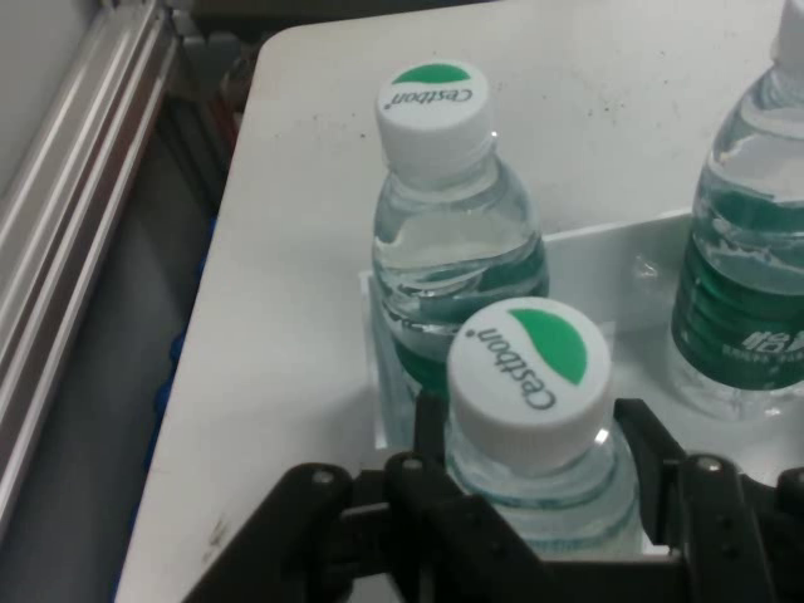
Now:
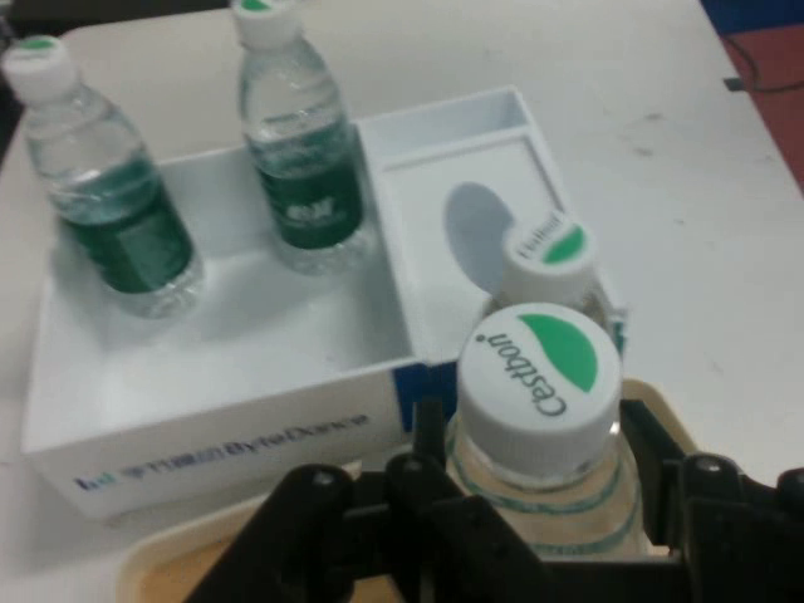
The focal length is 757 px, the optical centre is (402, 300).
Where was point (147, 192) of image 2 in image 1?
hidden
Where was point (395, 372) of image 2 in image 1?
out of view
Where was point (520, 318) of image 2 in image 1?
moved
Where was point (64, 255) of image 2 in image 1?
[385, 389]
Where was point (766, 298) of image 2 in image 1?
out of view
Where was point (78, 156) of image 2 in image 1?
[468, 260]
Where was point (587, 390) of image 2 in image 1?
moved
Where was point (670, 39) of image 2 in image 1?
out of view
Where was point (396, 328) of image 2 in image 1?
out of view
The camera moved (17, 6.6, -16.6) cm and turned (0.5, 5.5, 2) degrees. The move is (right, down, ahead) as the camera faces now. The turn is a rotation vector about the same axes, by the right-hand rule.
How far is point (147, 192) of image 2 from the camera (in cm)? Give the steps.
Same point in image 1: hidden, so can't triangulate
Depth by eye ≈ 44.0 cm
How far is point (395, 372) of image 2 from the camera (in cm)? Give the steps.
Same point in image 1: out of view, so can't triangulate
Depth by eye ≈ 37.0 cm
